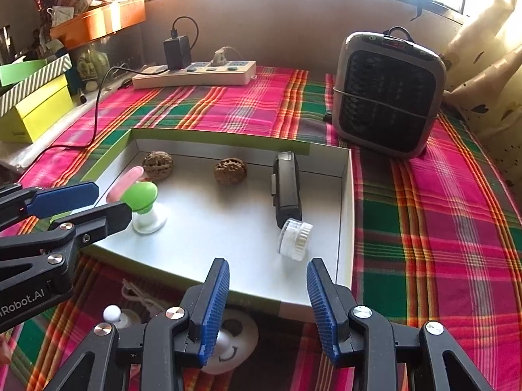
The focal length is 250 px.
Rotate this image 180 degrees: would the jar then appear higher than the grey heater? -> Yes
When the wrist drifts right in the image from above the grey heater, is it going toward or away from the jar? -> Away from
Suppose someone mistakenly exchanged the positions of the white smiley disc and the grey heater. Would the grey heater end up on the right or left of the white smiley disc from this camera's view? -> Left
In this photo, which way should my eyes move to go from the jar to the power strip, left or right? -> Left
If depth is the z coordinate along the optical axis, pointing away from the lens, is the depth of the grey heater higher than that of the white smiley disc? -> Yes
